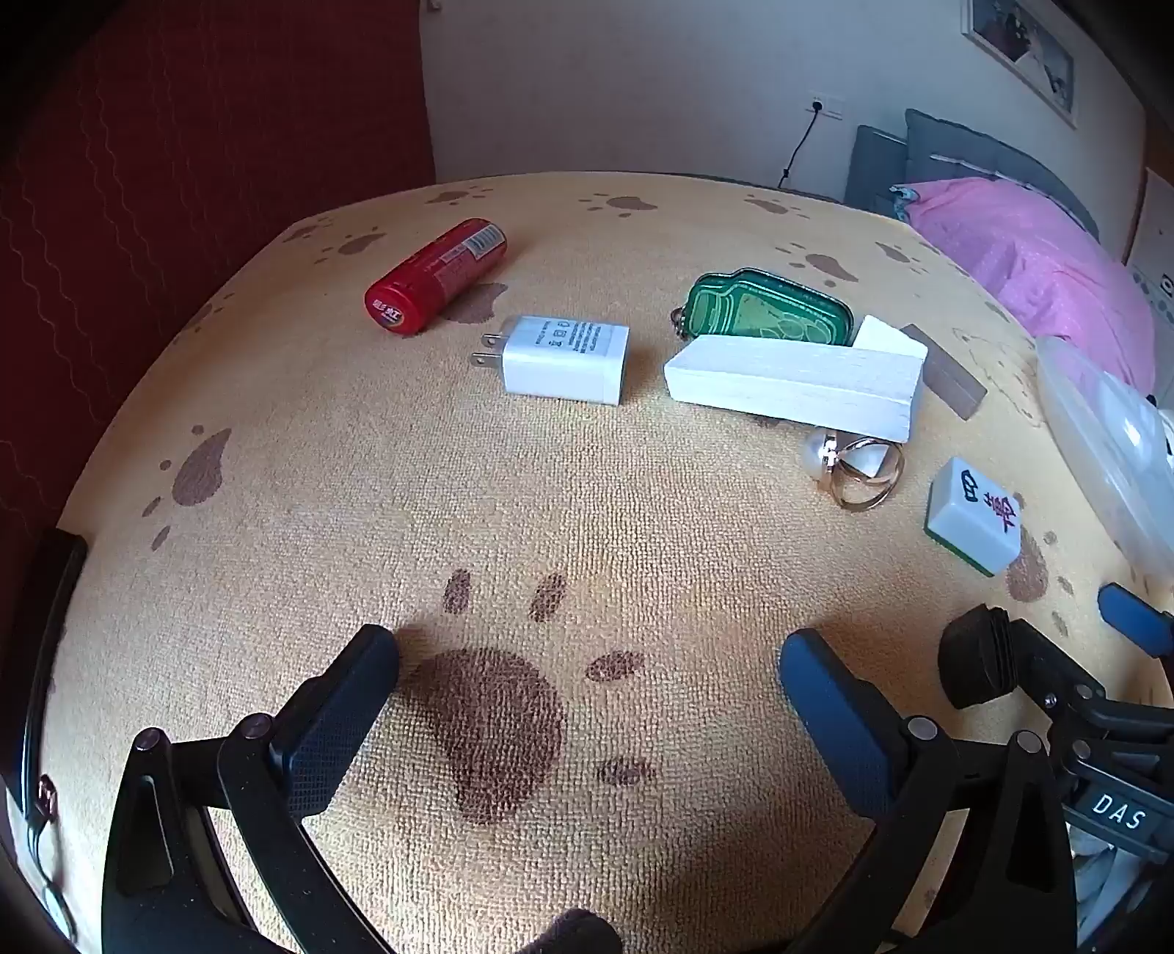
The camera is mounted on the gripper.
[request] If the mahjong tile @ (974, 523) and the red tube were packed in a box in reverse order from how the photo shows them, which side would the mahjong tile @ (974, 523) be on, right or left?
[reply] Left
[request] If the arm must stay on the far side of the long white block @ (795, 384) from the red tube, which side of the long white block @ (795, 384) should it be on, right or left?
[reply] Right
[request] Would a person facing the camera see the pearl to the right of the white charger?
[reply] No
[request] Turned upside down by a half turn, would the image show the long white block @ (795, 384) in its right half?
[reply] No
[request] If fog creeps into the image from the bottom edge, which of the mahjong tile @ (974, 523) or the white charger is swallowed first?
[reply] The mahjong tile
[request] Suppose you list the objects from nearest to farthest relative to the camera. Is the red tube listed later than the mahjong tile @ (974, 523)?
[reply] Yes
